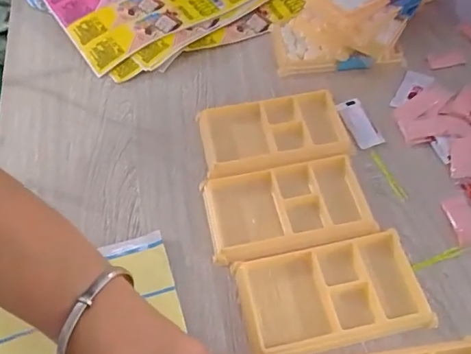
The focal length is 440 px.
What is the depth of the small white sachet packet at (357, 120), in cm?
43.1
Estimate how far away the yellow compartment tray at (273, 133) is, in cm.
43.5
